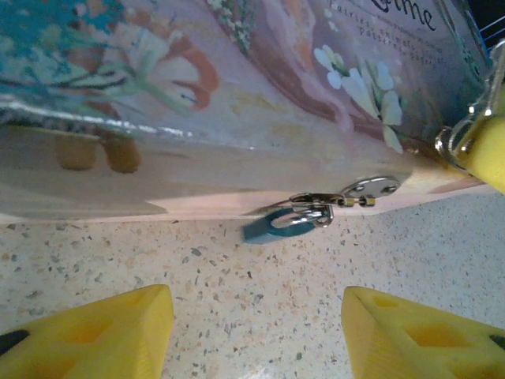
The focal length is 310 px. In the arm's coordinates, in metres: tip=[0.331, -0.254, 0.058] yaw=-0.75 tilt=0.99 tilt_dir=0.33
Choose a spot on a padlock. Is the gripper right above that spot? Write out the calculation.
Padlock: pixel (272, 227)
Spot straight below the gripper: (193, 302)
Gap right in the picture ≈ 0.017 m
Gap up in the picture ≈ 0.028 m
Picture right, in the arm's axes = (cos(yaw), sin(yaw)) = (cos(-0.75), sin(-0.75)) = (0.732, -0.682)
Picture up, in the arm's axes = (-sin(yaw), cos(yaw)) = (0.682, 0.732)
Move = gap right × picture right + gap up × picture up = 0.017 × (0.732, -0.682) + 0.028 × (0.682, 0.732) = (0.032, 0.009) m
Goal = tip + move = (0.331, -0.254) + (0.032, 0.009) = (0.363, -0.245) m
Length of the move = √(0.032² + 0.009²) = 0.033 m
Lined up (within 0.02 m)? 0.033 ≥ 0.02, so no
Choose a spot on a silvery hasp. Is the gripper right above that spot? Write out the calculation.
Silvery hasp: pixel (347, 195)
Spot straight below the gripper: (193, 302)
Gap right in the picture ≈ 0.024 m
Gap up in the picture ≈ 0.033 m
Picture right, in the arm's axes = (cos(yaw), sin(yaw)) = (cos(-0.75), sin(-0.75)) = (0.732, -0.682)
Picture up, in the arm's axes = (-sin(yaw), cos(yaw)) = (0.682, 0.732)
Move = gap right × picture right + gap up × picture up = 0.024 × (0.732, -0.682) + 0.033 × (0.682, 0.732) = (0.040, 0.008) m
Goal = tip + move = (0.331, -0.254) + (0.040, 0.008) = (0.371, -0.246) m
Length of the move = √(0.040² + 0.008²) = 0.041 m
Lined up (within 0.02 m)? 0.041 ≥ 0.02, so no
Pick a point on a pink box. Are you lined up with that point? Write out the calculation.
Pink box: pixel (237, 95)
Spot straight below the gripper: (193, 302)
Gap right in the picture ≈ -0.031 m, after correcting for the viewing angle (in raw pixels, the point is right of the landing spot)
Gap up in the picture ≈ 0.037 m
Picture right, in the arm's axes = (cos(yaw), sin(yaw)) = (cos(-0.75), sin(-0.75)) = (0.732, -0.682)
Picture up, in the arm's axes = (-sin(yaw), cos(yaw)) = (0.682, 0.732)
Move = gap right × picture right + gap up × picture up = -0.031 × (0.732, -0.682) + 0.037 × (0.682, 0.732) = (0.003, 0.048) m
Goal = tip + move = (0.331, -0.254) + (0.003, 0.048) = (0.334, -0.206) m
Length of the move = √(0.003² + 0.048²) = 0.048 m
Lined up (within 0.02 m)? 0.048 ≥ 0.02, so no
